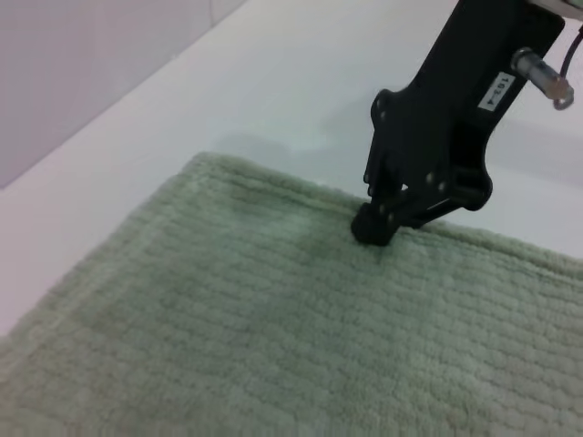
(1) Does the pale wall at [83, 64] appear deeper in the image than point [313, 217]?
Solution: yes
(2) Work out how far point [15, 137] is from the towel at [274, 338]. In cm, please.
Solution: The distance of point [15, 137] from the towel at [274, 338] is about 21.1cm.
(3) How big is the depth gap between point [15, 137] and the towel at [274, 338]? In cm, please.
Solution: The difference in camera distance, point [15, 137] minus the towel at [274, 338], is 8.6cm.
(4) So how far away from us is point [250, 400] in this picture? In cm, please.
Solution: The depth of point [250, 400] is 23.7cm.
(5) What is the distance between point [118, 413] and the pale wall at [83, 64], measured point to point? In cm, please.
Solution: The actual distance between point [118, 413] and the pale wall at [83, 64] is close to 24.7cm.
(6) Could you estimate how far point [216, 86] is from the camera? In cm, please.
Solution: As far as I can tell, point [216, 86] is 44.0cm from the camera.
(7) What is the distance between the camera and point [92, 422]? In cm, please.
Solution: Looking through the camera, point [92, 422] is about 22.9cm away.
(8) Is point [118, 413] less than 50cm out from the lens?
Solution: yes
